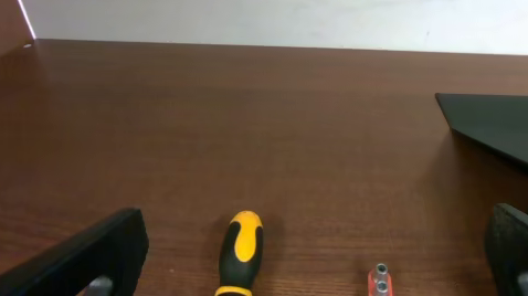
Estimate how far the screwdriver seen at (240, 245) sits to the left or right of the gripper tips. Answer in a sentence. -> The side offset from the fingertips to the screwdriver seen at (240, 245) works out to 54 millimetres left.
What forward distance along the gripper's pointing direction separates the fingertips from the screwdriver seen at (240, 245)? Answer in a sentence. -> The axial distance from the jaws to the screwdriver seen at (240, 245) is 107 millimetres.
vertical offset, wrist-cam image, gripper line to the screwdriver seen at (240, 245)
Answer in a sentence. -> Viewed through the wrist-mounted camera, the screwdriver seen at (240, 245) is displaced vertically from the gripper's boresight by 130 millimetres down.
